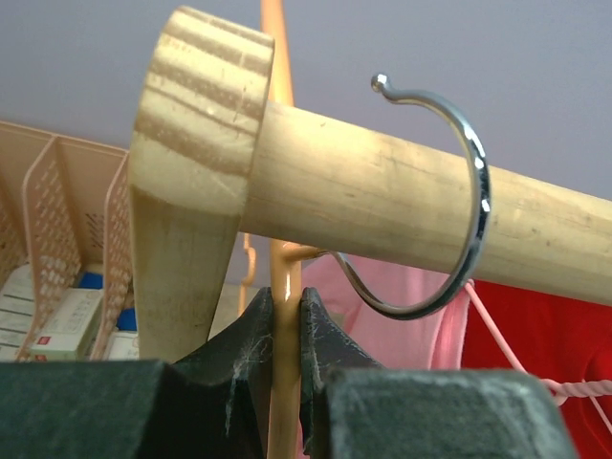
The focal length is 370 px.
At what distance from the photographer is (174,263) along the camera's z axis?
0.067 m

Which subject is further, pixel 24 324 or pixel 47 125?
pixel 24 324

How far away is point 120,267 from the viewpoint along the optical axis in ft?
1.712

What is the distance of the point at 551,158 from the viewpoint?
497 millimetres

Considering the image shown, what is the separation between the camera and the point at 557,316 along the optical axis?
35.0 cm

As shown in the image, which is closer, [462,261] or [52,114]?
[462,261]

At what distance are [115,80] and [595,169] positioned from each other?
627 millimetres

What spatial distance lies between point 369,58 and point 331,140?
14.13 inches

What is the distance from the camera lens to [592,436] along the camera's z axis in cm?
32.2

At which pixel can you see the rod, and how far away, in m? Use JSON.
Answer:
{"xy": [382, 191], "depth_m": 0.076}

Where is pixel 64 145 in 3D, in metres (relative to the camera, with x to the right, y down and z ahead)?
(-0.297, -0.105, 0.443)

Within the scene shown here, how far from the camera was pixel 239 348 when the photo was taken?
85 millimetres

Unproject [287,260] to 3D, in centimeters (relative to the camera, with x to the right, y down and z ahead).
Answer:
(-0.8, 0.9, 12.6)

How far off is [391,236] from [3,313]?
0.636 meters

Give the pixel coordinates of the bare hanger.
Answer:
(284,383)

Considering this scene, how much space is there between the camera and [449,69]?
399mm

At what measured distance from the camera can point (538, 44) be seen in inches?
14.88

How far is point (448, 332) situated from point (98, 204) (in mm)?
487

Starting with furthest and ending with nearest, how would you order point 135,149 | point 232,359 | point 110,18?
1. point 110,18
2. point 232,359
3. point 135,149
